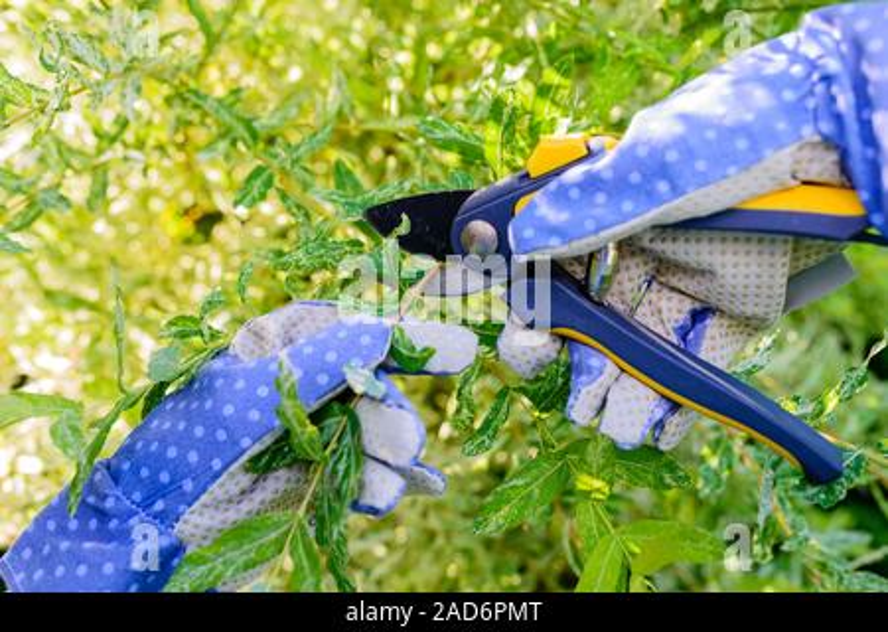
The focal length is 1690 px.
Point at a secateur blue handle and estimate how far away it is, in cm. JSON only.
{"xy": [640, 342], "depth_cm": 64.1}
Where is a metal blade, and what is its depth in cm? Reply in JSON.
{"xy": [421, 220], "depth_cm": 68.2}
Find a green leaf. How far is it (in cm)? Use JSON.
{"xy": [338, 488], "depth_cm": 62.4}
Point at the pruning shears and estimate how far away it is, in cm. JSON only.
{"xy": [602, 320], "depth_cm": 64.8}
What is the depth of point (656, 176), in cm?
61.1
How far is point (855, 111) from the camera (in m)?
0.594
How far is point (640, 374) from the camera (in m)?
0.647
